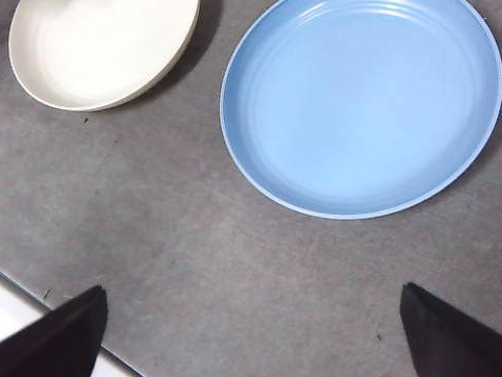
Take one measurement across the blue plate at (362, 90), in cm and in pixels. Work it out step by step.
Actual size ~ 19.8 cm
Opposite edges: (221, 94), (501, 94)
Apparent size = 501 - 221 = 280 px
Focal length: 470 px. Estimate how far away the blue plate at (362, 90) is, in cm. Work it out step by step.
Distance from the camera = focal length * actual size / apparent size = 470 * 19.8 / 280 = 33.2 cm
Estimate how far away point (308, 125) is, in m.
0.36
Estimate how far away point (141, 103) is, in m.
0.42
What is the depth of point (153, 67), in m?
0.42
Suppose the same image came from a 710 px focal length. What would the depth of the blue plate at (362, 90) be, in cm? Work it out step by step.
Distance from the camera = focal length * actual size / apparent size = 710 * 19.8 / 280 = 50.2 cm
